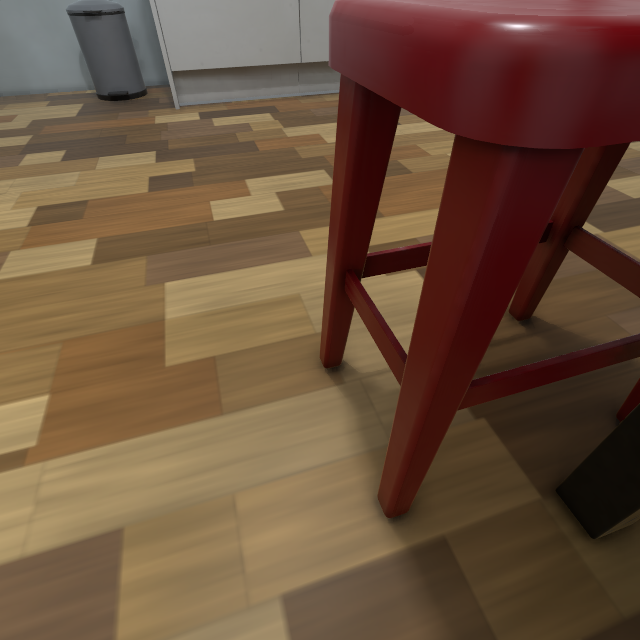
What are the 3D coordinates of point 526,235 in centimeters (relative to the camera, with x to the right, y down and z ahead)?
(11.7, -4.8, 21.2)

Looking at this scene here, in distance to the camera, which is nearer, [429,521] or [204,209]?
[429,521]

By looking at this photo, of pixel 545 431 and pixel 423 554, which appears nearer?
pixel 423 554

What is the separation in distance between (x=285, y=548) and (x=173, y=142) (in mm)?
1473

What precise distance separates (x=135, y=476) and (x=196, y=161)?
3.648 feet

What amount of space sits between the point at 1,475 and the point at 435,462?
1.849 ft

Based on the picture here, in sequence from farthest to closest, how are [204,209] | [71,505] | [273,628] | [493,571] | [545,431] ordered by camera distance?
[204,209], [545,431], [71,505], [493,571], [273,628]

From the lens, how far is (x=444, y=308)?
24.8cm

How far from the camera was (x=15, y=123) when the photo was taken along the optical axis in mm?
1635

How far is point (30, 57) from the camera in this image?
1.94m

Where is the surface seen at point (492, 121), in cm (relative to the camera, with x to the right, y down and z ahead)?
(7.8, -9.0, 16.9)

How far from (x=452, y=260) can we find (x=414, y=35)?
4.77 inches

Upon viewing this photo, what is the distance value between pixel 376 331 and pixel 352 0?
0.28m

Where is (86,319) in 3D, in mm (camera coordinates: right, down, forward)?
(-437, -1, 703)

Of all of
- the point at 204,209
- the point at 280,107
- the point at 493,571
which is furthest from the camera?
the point at 280,107

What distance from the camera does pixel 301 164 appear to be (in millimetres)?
1258

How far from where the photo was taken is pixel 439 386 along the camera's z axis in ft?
0.94

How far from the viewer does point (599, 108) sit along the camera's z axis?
0.516 ft

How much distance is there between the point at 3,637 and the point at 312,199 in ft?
3.27

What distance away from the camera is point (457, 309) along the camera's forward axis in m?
0.24

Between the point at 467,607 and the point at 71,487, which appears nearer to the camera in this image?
the point at 467,607

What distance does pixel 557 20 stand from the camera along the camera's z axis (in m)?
0.15

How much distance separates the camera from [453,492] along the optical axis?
1.523ft
